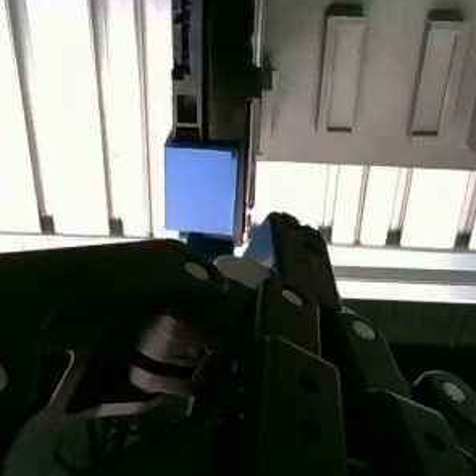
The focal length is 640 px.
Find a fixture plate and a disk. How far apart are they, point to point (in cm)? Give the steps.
Fixture plate: pixel (452, 12), depth ~ 29.3 cm
Disk: pixel (204, 187), depth ~ 18.4 cm
Difference in the image plane ~ 14.8 cm
Depth difference = 29.3 - 18.4 = 10.9 cm
Total distance = sqrt(difference in the image plane**2 + depth difference**2) = sqrt(14.8**2 + 10.9**2) = 18.4 cm
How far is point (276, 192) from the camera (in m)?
0.353
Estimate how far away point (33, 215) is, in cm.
36.4
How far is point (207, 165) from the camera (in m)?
0.180
